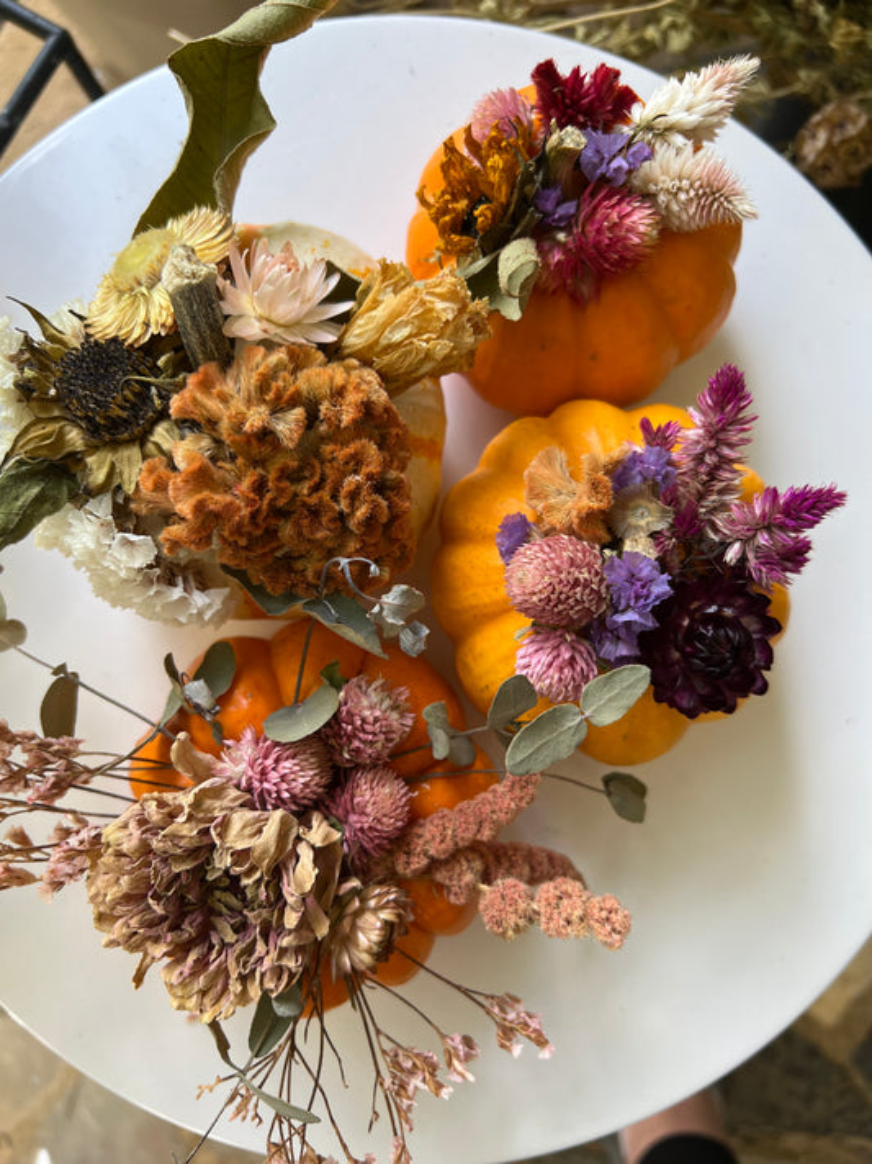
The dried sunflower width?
I'd say 4.2 cm.

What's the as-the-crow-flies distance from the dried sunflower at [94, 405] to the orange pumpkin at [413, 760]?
Somewhere around 12.5 cm.

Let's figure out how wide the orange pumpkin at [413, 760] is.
I'd put it at 9.8 cm.

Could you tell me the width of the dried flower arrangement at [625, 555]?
roughly 10.1 cm

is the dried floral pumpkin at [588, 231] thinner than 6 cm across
No.

